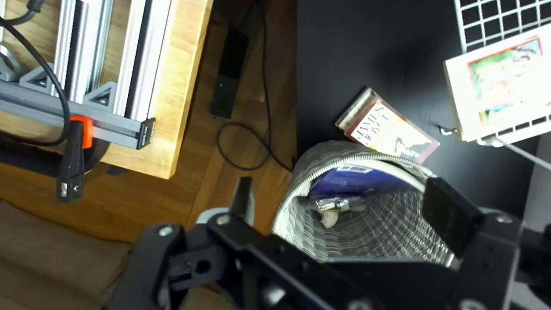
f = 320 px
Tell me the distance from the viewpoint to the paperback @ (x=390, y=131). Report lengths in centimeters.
64.9 centimeters
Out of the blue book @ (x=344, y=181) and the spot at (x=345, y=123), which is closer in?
the blue book @ (x=344, y=181)
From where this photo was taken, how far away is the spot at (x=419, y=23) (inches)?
25.1 inches
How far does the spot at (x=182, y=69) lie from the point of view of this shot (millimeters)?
412 millimeters
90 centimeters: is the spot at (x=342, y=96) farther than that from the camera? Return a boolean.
false
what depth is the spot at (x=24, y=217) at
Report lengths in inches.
50.7 inches
